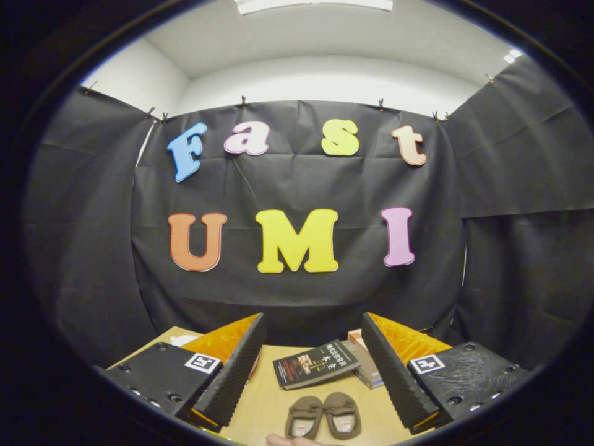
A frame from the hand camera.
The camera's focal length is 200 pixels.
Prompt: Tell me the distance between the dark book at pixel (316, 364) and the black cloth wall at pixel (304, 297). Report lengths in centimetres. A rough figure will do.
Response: I get 37 cm.

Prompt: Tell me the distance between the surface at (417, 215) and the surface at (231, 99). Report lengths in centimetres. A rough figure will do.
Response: I get 137 cm.

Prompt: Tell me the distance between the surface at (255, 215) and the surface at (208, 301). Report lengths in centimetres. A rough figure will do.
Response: I get 54 cm.

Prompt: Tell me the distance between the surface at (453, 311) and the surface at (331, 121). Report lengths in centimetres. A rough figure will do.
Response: I get 142 cm.

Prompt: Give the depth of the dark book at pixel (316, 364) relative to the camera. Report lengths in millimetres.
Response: Somewhere near 472 mm.

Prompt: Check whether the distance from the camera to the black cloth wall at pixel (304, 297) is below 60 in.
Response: Yes.

